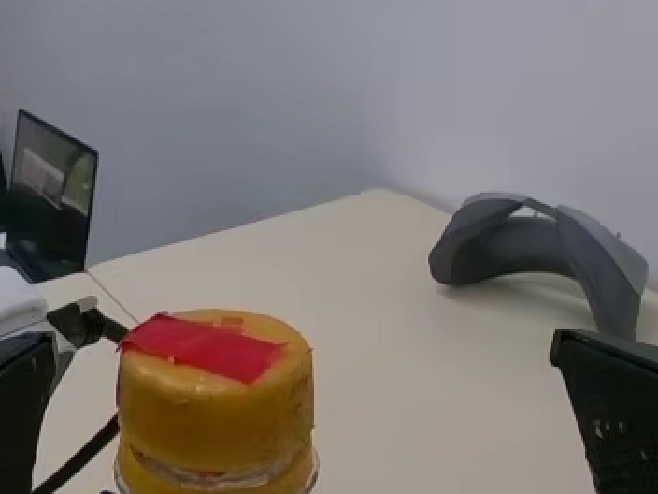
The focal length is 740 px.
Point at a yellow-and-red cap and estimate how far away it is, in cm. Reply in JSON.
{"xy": [214, 399], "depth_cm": 9.0}
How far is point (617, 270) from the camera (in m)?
0.525
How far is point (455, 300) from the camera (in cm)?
63.7
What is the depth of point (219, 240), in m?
0.781
